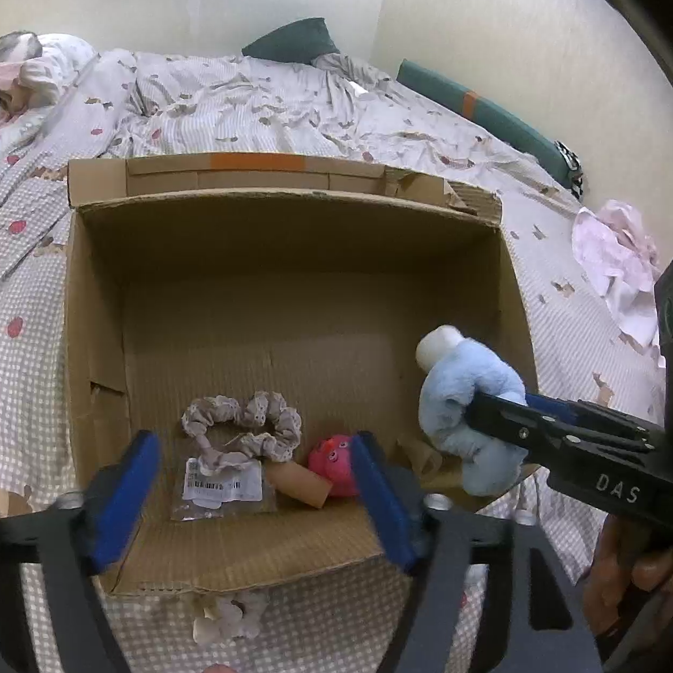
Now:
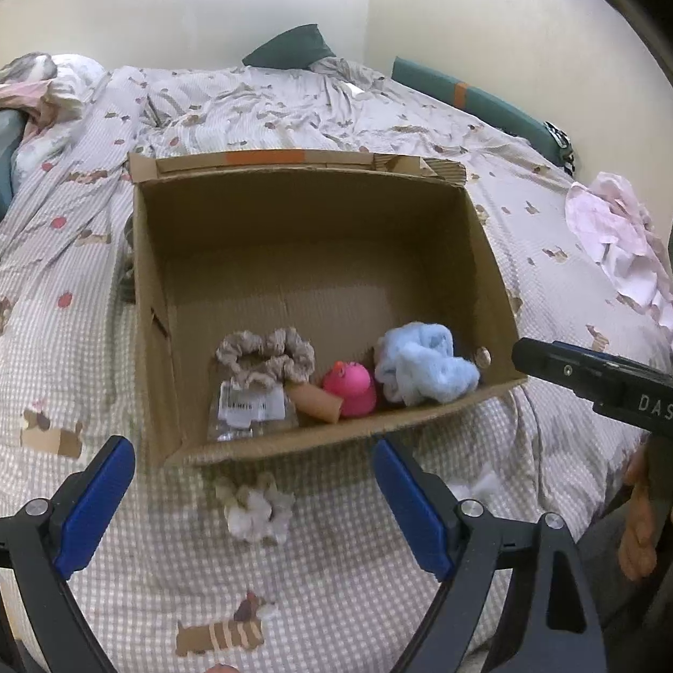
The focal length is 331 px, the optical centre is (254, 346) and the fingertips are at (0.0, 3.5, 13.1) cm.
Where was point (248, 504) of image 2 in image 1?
[216, 612]
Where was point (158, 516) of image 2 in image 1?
[118, 606]
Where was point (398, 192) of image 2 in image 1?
[421, 227]
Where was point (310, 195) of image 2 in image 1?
[314, 227]
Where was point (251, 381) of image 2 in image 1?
[222, 468]
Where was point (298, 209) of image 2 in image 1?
[295, 241]
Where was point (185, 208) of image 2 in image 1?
[148, 233]
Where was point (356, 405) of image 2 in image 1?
[347, 489]
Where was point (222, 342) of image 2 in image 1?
[189, 406]
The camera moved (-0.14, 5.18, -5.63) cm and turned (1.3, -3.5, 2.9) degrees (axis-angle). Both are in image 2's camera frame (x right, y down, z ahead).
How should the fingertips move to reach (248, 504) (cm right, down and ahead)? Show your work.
In image 1: (216, 612)
Lens distortion: too large to triangulate
Estimated depth: about 19.3 cm
Right of the camera: about -0.3 cm
Down from the camera: about 10.0 cm
From the fingertips = (right, down, depth) - fingertips = (-0.3, 10.0, 19.3) - (0.0, 3.5, 13.1) = (-0.3, 6.5, 6.2) cm
Between the fingers? no
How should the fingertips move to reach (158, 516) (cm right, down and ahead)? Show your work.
In image 1: (118, 606)
Lens distortion: too large to triangulate
Estimated depth: about 20.9 cm
Right of the camera: about -6.9 cm
Down from the camera: about 12.3 cm
From the fingertips = (right, down, depth) - fingertips = (-6.9, 12.3, 20.9) - (0.0, 3.5, 13.1) = (-6.9, 8.8, 7.8) cm
Between the fingers? no
